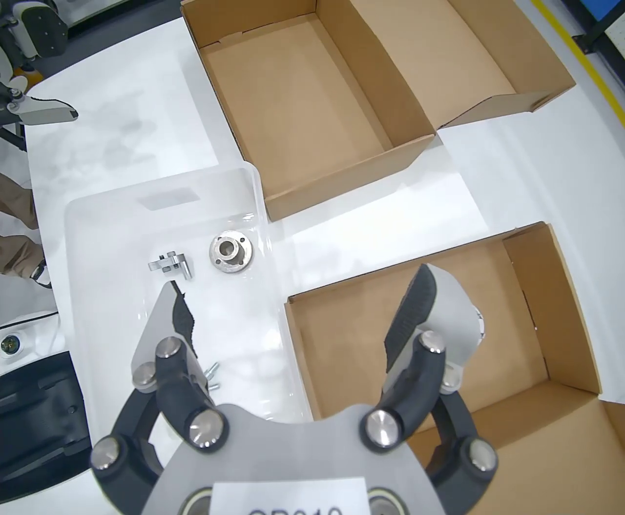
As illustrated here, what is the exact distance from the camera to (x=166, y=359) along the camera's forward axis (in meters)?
0.075

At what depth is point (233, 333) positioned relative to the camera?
0.970 ft

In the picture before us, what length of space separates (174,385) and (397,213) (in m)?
0.316

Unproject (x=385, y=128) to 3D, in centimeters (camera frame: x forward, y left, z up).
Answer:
(32.5, -11.3, 17.9)

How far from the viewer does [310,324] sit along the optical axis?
295 mm

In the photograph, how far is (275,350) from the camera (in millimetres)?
293

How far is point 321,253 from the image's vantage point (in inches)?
12.22

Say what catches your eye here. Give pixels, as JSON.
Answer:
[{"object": "clear bin", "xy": [98, 233]}]

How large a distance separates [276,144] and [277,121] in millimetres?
38

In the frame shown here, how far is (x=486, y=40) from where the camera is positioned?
11.93 inches

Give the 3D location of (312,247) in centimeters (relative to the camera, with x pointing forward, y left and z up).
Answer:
(31.1, -0.7, 0.7)

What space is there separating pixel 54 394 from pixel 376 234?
2.823 ft

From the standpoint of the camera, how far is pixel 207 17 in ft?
1.017

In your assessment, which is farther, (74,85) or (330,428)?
(74,85)

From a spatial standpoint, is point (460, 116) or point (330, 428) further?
point (460, 116)

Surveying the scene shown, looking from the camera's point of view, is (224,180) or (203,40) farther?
(203,40)

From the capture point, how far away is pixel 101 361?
11.18 inches

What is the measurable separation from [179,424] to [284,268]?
246mm
